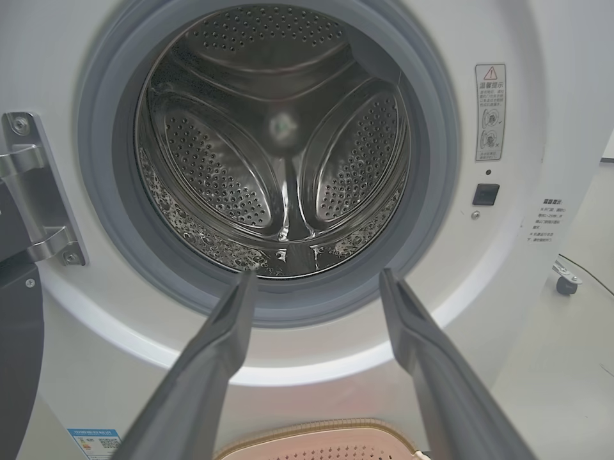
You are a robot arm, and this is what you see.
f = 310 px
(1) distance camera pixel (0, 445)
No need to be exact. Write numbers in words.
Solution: two hundred twenty-nine millimetres
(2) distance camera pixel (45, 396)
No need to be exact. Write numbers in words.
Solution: three hundred seventy-five millimetres
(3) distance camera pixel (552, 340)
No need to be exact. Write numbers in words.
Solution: nine hundred twenty millimetres
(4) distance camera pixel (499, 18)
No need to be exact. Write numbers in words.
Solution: two hundred thirty-two millimetres
